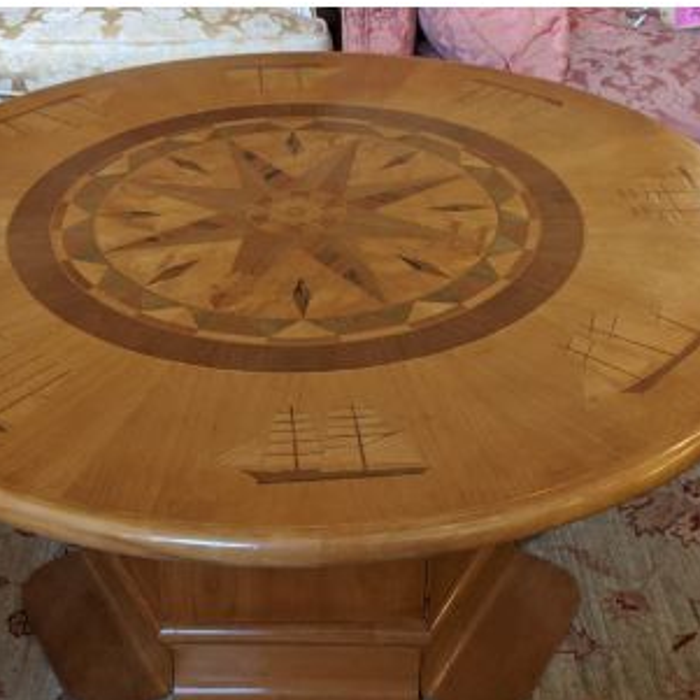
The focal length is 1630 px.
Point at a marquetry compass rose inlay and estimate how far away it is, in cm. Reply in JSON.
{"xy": [294, 236], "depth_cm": 192.1}
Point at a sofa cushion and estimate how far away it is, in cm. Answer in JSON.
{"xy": [89, 43], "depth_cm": 297.1}
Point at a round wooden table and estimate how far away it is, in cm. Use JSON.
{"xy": [296, 370], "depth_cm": 169.7}
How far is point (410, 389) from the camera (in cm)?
166.1
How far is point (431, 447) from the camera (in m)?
1.582
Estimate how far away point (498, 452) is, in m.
1.573
